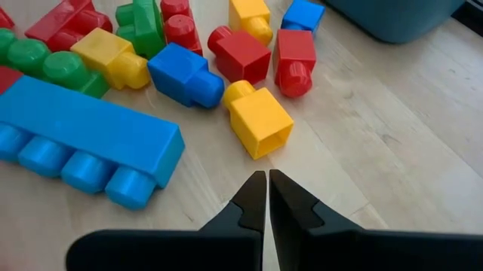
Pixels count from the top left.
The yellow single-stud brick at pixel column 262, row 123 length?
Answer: ~2.4 inches
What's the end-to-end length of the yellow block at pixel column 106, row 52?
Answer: ~2.4 inches
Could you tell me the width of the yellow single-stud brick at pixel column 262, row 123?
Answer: ~1.5 inches
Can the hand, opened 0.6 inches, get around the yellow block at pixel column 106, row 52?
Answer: no
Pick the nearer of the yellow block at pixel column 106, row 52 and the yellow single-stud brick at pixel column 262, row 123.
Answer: the yellow single-stud brick
